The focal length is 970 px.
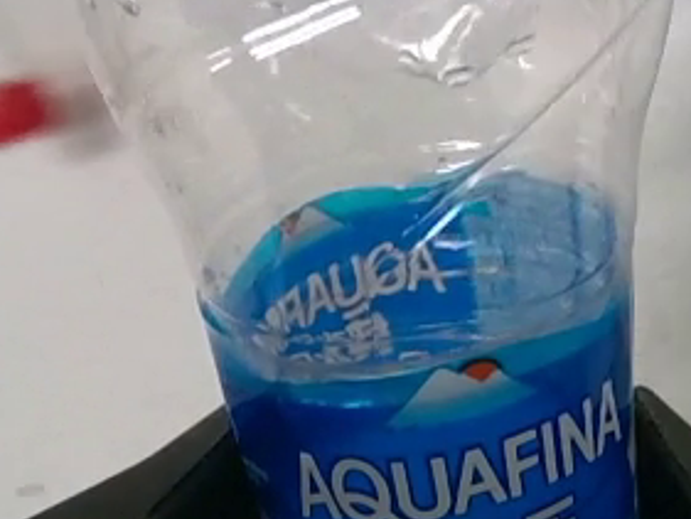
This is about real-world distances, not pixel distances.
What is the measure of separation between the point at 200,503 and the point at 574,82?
8.54 inches

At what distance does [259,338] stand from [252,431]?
0.039 ft

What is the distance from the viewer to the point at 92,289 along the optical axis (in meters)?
0.398

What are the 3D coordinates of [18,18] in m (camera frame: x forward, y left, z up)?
(0.371, 0.116, 0.087)

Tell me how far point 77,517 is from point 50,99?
0.303 m

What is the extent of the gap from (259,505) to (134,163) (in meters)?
0.259

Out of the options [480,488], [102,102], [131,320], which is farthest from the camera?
[131,320]

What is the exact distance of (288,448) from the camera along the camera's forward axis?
0.386ft

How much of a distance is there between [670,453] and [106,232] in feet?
1.008

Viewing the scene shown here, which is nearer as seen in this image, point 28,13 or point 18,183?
point 28,13

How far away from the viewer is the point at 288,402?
0.115 meters

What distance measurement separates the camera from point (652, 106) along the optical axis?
0.930 ft

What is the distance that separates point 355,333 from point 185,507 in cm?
2.7

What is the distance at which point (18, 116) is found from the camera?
0.344 meters

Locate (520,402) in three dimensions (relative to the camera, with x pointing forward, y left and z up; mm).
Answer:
(109, -20, -16)

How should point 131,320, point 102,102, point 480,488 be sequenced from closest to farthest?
point 480,488 < point 102,102 < point 131,320

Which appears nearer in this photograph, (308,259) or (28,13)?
(308,259)

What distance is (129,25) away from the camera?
34.8cm

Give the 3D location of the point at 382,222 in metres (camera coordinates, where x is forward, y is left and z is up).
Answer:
(0.118, -0.005, 0.004)

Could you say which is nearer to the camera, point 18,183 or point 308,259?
point 308,259

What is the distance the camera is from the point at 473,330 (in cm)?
11.0

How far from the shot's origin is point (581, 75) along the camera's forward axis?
28.9cm

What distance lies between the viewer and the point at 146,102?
0.355 meters
